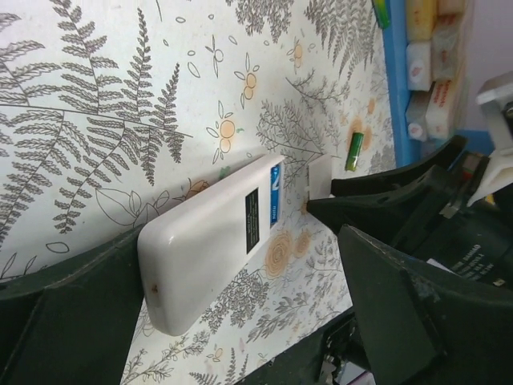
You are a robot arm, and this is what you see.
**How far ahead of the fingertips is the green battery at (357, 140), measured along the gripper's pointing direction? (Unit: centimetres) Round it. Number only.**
19

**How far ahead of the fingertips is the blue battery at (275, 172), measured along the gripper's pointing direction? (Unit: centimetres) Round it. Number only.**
6

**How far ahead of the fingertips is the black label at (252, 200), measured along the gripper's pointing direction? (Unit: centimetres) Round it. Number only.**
3

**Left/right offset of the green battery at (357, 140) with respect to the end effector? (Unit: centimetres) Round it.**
12 to the right

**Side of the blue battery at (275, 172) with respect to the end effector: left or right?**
right

